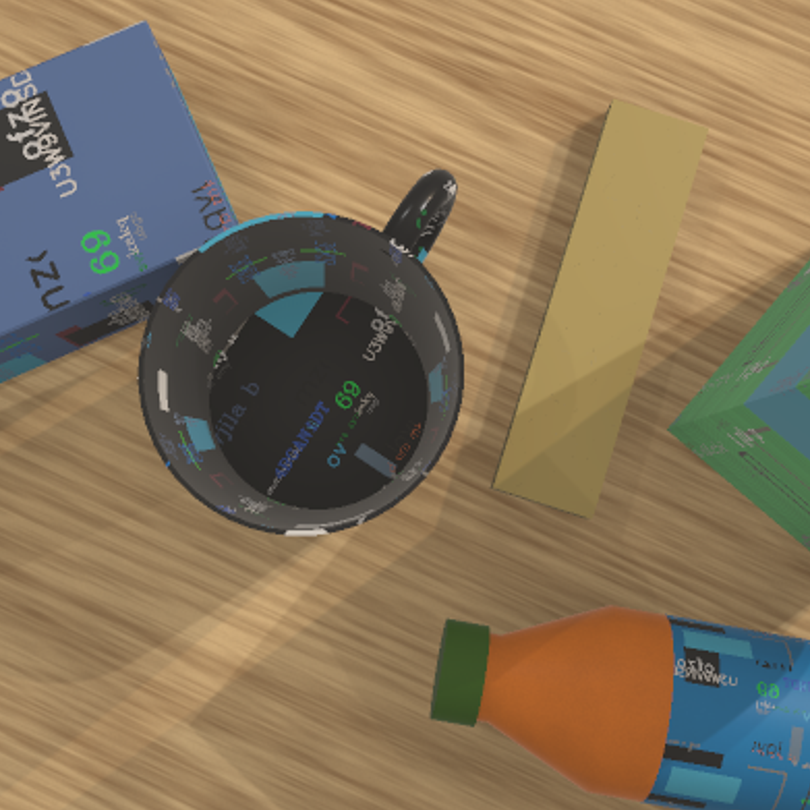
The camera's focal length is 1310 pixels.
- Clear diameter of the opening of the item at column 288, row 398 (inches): 3.3
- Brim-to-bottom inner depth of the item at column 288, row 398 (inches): 3.2
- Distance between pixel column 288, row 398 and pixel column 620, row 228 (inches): 4.8
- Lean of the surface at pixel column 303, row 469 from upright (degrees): 90
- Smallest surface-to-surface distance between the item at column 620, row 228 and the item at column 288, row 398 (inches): 1.0
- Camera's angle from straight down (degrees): 5
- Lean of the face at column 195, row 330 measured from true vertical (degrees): 5
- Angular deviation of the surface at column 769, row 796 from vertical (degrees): 53
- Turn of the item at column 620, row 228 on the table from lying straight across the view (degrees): 72
